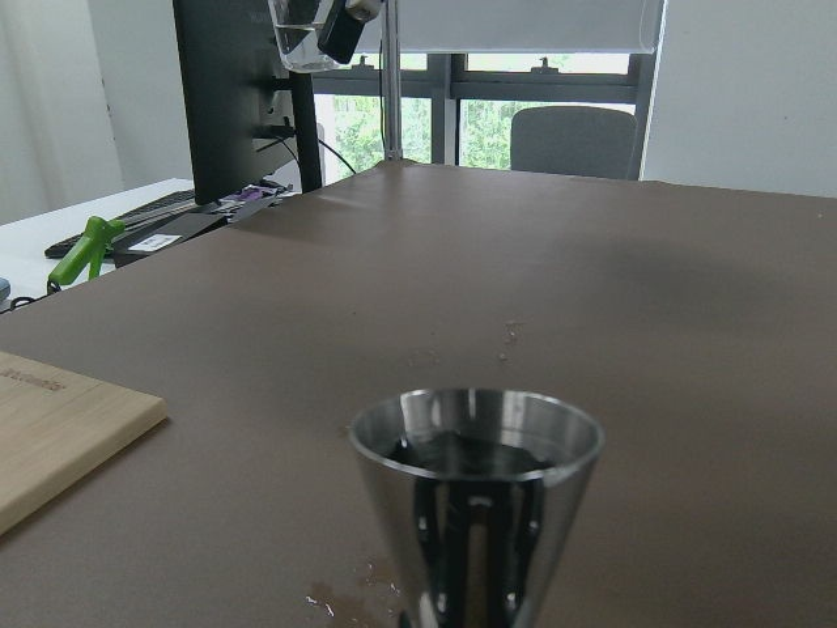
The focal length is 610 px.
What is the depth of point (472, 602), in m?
0.119
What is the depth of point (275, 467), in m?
0.419
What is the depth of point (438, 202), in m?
1.074
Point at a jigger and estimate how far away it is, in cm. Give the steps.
Pixel: (461, 517)
Opposite edges: (374, 508), (576, 508)
Size in pixels = 576 - 374 = 202 px
Actual size ≈ 4.0 cm
Depth = focal length × actual size / size in pixels = 610 × 4.0 / 202 = 12.1 cm
